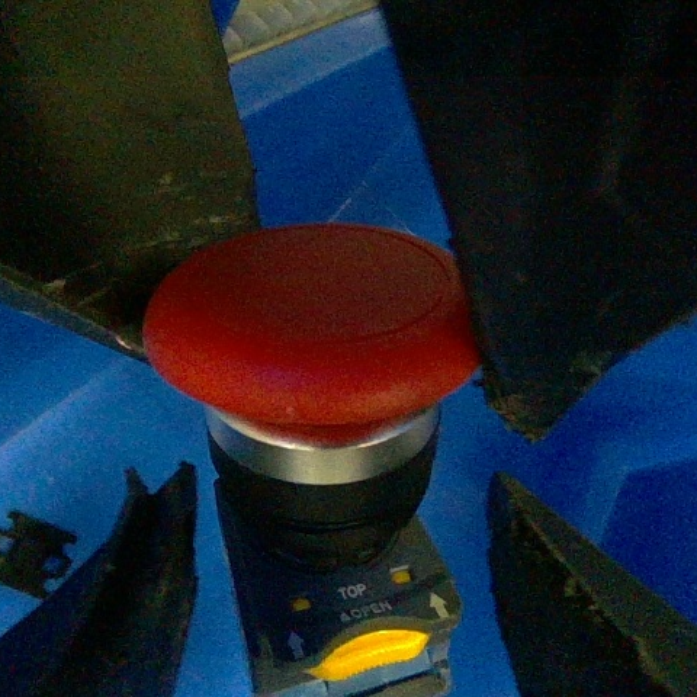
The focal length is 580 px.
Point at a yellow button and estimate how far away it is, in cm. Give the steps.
Location: (386, 646)
Endpoints: (308, 671), (427, 634)
Size in pixels = sqrt((427 - 308)^2 + (671 - 634)^2) = 125 px
Actual size ≈ 1.7 cm
Depth = focal length * actual size / size in pixels = 580 * 1.7 / 125 = 7.9 cm
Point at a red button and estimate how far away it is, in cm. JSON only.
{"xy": [302, 325], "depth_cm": 6.3}
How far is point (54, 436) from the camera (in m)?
0.271
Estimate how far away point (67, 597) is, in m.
0.071
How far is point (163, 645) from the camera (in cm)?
8.0
